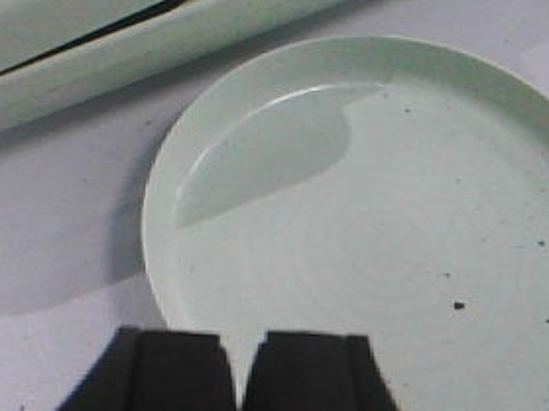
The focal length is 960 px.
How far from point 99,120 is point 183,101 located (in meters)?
0.037

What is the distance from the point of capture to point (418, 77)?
410mm

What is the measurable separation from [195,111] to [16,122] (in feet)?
0.225

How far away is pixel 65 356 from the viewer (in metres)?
0.342

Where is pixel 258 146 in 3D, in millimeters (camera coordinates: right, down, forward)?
(-6, -24, 389)

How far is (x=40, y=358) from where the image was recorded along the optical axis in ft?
1.118

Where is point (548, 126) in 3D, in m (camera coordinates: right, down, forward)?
(0.111, -0.032, 0.395)

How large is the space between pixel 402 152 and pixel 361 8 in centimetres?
8.3

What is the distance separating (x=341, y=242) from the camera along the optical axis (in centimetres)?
36.9

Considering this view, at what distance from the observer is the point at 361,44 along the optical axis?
40.4 cm

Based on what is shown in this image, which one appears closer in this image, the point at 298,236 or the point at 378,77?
the point at 298,236

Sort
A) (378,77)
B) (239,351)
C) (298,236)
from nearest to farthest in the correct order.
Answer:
(239,351)
(298,236)
(378,77)

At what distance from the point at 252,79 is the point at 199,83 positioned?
0.029 metres

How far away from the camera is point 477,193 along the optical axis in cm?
38.6

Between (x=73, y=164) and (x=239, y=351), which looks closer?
(x=239, y=351)

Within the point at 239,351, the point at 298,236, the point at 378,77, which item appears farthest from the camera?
the point at 378,77

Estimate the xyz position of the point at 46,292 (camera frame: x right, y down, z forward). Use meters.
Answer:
(-0.084, 0.032, 0.354)

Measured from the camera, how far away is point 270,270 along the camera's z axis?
1.183ft

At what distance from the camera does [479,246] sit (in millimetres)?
374

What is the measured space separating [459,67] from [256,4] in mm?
92

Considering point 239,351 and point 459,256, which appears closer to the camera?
point 239,351

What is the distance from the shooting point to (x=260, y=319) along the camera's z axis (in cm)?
35.0

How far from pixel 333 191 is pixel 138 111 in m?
0.089
